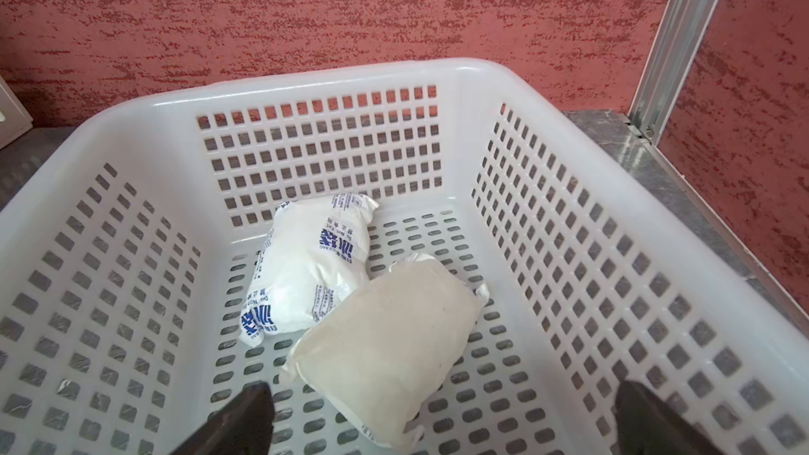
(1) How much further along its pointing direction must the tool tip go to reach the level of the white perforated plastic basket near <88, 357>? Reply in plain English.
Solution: The forward distance from the fingertips along the approach axis to the white perforated plastic basket near <88, 357> is 45 millimeters.
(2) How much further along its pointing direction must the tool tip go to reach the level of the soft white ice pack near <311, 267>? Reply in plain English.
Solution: The forward distance from the fingertips along the approach axis to the soft white ice pack near <311, 267> is 114 millimeters.
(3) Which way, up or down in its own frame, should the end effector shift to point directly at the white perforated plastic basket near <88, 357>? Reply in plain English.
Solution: In the tool frame, pointing straight at the white perforated plastic basket near <88, 357> requires the gripper to move down.
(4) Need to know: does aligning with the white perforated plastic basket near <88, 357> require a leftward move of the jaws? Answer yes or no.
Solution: Yes
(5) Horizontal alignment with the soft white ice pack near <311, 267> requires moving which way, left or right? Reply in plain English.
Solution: To reach the soft white ice pack near <311, 267>, the hand has to go left.
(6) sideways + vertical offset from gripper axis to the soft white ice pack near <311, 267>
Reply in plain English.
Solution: In the gripper's frame, pointing the fingers straight at the soft white ice pack near <311, 267> calls for a shift of 78 millimeters to the left and 43 millimeters down.
